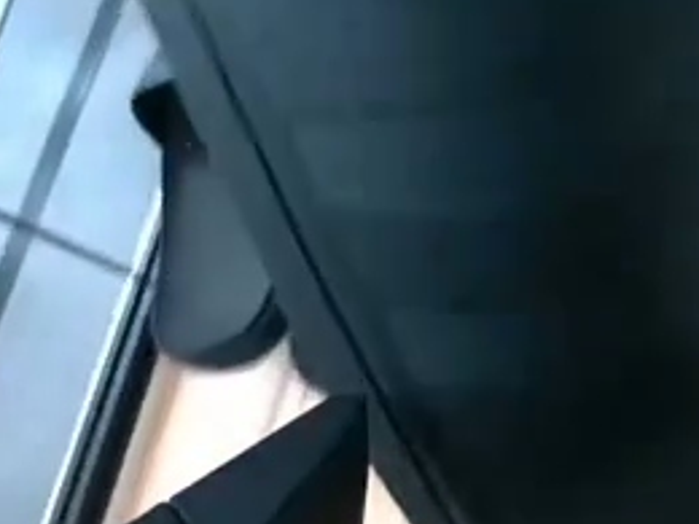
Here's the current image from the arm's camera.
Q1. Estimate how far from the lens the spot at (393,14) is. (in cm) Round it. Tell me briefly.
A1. I'd say 10 cm.

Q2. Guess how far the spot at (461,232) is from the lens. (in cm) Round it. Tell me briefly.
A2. Roughly 10 cm.

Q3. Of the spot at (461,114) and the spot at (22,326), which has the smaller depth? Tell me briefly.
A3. the spot at (461,114)

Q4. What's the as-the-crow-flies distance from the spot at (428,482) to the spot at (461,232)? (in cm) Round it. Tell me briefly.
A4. About 4 cm.

